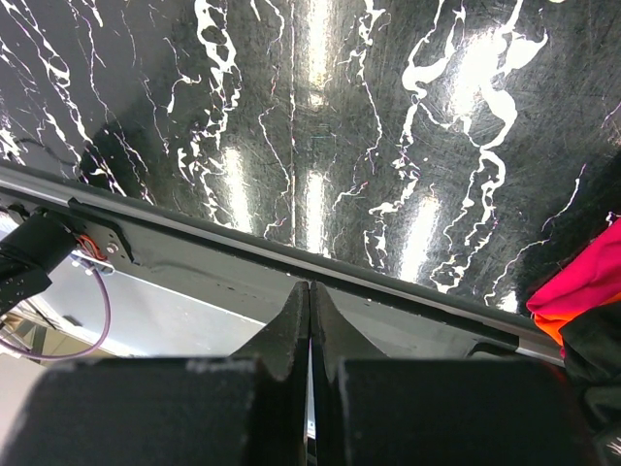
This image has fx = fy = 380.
How much extra depth does the surface at (208,254) have over the surface at (54,388) in m?
Answer: 0.387 m
How much extra depth does the surface at (496,287) have over the surface at (289,346) in m?
Answer: 0.221 m
How much extra depth does the surface at (70,315) have over the surface at (259,346) in m?
Answer: 0.725 m
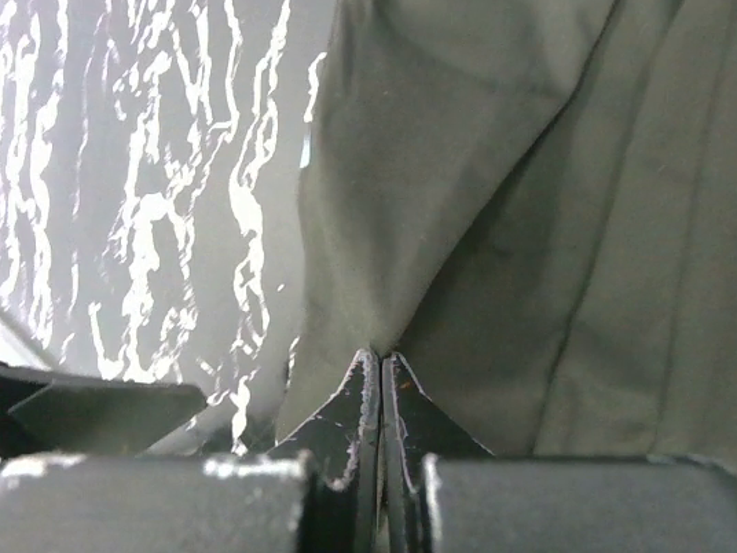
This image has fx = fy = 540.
How much extra depth does the surface at (158,400) have over the surface at (414,337) in m?
Answer: 0.044 m
How much extra depth does the surface at (494,158) have over the surface at (728,548) in m?
Answer: 0.154 m
